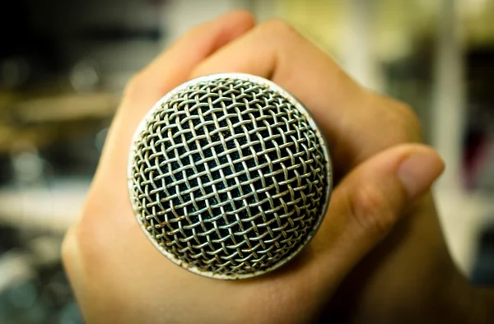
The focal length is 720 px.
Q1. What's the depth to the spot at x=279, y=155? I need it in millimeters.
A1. about 176 mm

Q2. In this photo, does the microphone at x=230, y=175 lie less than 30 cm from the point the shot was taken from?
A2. yes

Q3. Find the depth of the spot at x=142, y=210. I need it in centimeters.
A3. about 18.5 cm

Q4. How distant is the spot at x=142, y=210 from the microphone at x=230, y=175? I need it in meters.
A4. about 0.027 m

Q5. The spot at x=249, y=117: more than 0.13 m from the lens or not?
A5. yes

